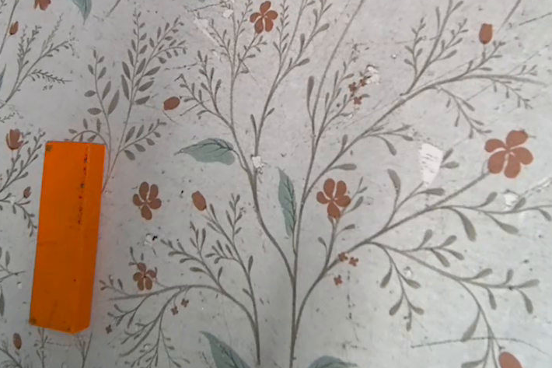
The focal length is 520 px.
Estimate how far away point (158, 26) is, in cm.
27.5
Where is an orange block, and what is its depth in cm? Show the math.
Location: (69, 247)
Opposite edges: (37, 234), (98, 239)
Size in pixels = √((98 - 37)² + (239 - 234)²) = 61 px
Physical size ≈ 3.2 cm
Distance from the camera = focal length · physical size / size in pixels = 520 · 3.2 / 61 = 27.3 cm
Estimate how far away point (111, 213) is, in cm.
27.3
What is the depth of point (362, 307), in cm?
22.5
